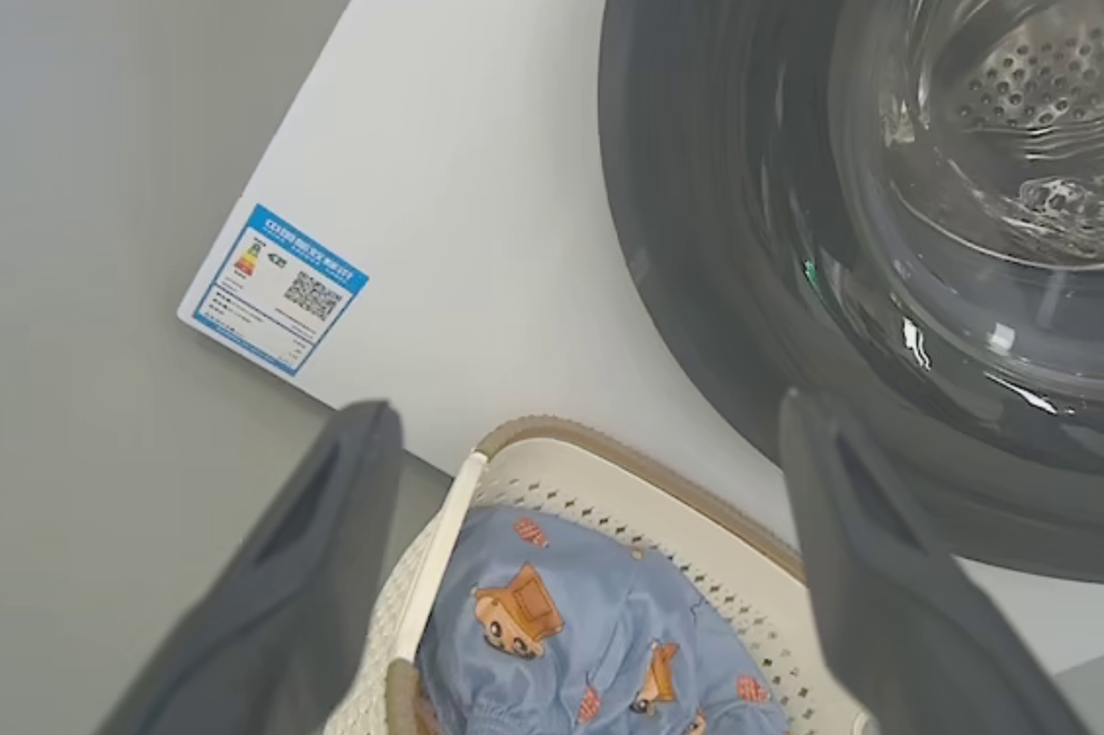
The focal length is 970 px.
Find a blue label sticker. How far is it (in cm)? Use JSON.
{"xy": [282, 288], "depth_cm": 50.8}
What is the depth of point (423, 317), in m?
0.501
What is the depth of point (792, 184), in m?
0.386
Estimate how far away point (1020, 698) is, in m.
0.067
